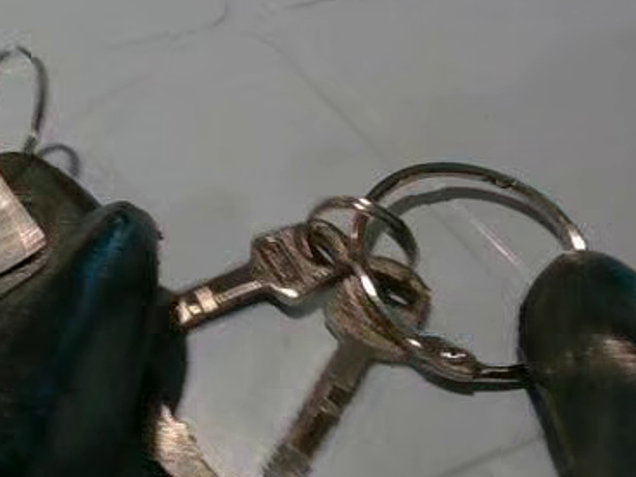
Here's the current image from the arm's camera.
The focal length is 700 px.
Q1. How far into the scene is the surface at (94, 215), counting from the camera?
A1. 94 millimetres.

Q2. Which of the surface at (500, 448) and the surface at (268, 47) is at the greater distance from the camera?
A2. The surface at (268, 47).

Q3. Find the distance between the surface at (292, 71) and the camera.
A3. 155 millimetres.

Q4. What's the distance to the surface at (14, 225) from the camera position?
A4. 104 millimetres.

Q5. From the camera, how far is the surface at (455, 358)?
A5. 107 millimetres.

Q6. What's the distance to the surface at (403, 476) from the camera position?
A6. 98 millimetres.

